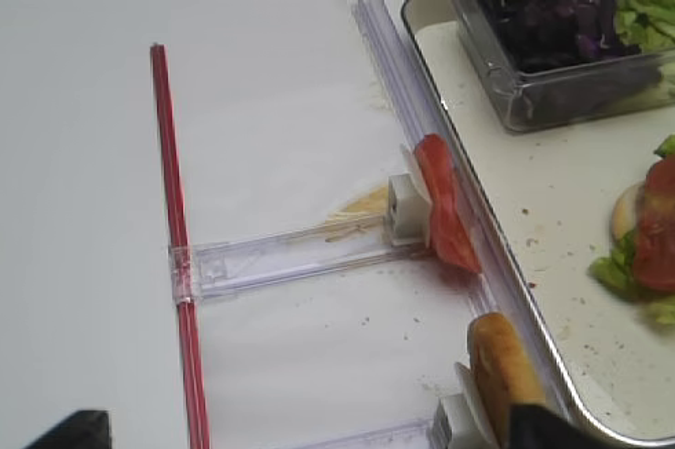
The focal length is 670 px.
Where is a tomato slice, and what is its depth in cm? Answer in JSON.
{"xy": [451, 241], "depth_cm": 36.0}
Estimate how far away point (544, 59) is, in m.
0.455
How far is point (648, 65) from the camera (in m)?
0.416
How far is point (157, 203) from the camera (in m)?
0.440
